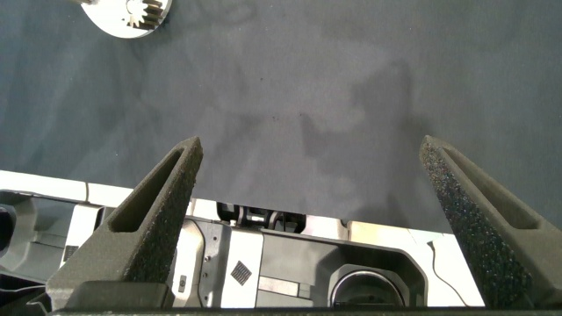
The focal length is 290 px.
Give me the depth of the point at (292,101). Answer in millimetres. ~313 millimetres.
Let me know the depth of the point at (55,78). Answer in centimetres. ~39.7 centimetres.
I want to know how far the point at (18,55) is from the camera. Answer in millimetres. ~405 millimetres.
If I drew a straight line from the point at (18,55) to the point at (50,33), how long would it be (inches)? ~2.9 inches.
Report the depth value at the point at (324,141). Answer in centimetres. ~31.5 centimetres.
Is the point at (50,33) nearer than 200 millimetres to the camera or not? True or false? False.
